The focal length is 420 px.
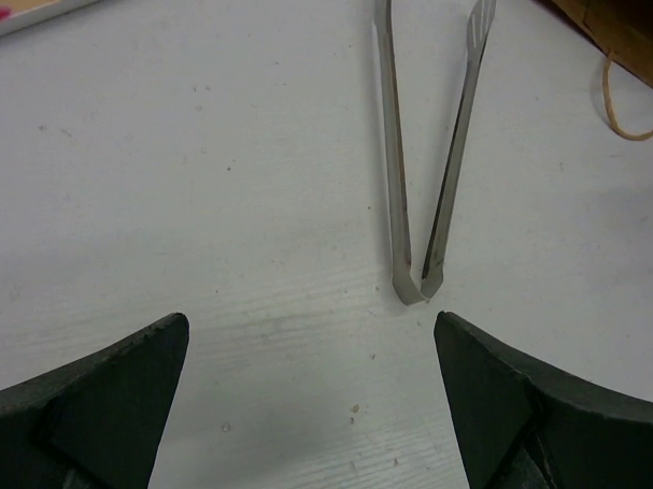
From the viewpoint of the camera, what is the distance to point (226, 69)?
277mm

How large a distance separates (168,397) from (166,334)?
0.02 meters

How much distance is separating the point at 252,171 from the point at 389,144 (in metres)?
0.10

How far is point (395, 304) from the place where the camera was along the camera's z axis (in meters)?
0.25

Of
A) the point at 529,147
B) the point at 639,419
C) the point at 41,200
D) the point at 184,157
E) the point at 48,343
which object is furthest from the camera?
the point at 529,147

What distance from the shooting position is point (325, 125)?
282 mm

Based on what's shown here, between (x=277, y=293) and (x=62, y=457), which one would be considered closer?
(x=62, y=457)

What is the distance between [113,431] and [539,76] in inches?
15.63

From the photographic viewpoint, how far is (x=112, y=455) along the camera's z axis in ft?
0.31

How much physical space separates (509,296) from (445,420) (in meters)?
0.09

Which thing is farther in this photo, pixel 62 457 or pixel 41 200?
pixel 41 200

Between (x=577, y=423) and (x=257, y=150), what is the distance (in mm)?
231

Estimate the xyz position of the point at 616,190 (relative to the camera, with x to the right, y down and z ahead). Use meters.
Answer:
(0.238, -0.044, 0.333)

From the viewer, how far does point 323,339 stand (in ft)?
0.76

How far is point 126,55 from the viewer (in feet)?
0.86

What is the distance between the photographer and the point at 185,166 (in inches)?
9.73

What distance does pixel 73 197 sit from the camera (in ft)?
0.74

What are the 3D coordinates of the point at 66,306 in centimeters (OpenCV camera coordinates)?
(-12.7, 3.0, 20.6)

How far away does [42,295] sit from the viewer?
206 millimetres

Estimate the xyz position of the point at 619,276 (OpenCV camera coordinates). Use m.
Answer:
(0.218, 0.024, 0.302)

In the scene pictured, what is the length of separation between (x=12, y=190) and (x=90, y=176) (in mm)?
37

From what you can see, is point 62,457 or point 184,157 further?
point 184,157

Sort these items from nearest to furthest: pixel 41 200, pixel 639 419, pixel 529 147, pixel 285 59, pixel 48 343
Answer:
pixel 639 419 < pixel 48 343 < pixel 41 200 < pixel 285 59 < pixel 529 147
